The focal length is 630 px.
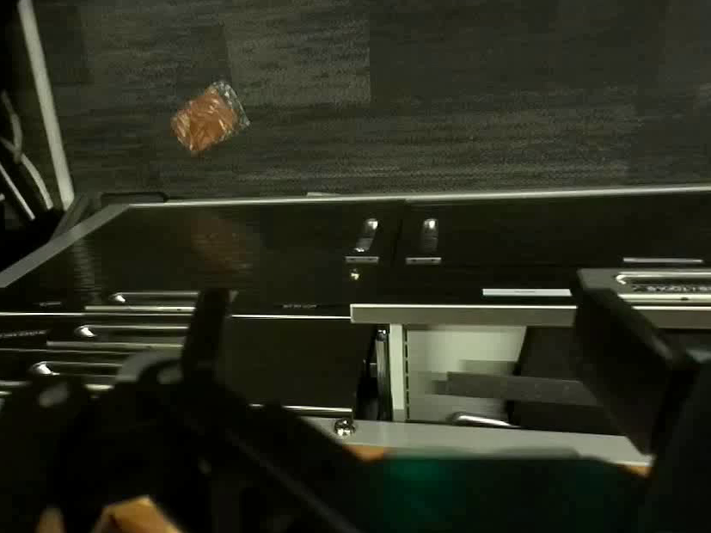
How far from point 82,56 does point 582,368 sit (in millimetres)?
1520

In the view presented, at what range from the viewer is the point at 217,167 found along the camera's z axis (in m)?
1.479

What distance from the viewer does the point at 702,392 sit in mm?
114

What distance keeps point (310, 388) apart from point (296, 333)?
0.122m

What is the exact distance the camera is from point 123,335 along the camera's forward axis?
740 mm

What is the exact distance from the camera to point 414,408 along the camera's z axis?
0.606 metres

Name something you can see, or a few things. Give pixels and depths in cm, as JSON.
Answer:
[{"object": "cabinet fronts", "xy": [287, 358], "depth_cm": 66.7}]

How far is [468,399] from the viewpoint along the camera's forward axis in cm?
61.9

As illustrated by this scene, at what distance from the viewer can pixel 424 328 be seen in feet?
2.019

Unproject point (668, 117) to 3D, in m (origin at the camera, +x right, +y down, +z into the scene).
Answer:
(0.599, -0.287, 1.298)

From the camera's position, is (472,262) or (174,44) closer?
(472,262)

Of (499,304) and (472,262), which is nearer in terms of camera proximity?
(499,304)

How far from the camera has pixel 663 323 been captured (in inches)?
19.65

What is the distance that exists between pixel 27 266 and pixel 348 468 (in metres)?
1.073

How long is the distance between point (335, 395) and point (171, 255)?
51.9 centimetres

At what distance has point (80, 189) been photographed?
1548mm

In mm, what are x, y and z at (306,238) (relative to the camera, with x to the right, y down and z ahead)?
(-83, -46, 1048)

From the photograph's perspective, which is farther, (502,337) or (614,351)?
(502,337)
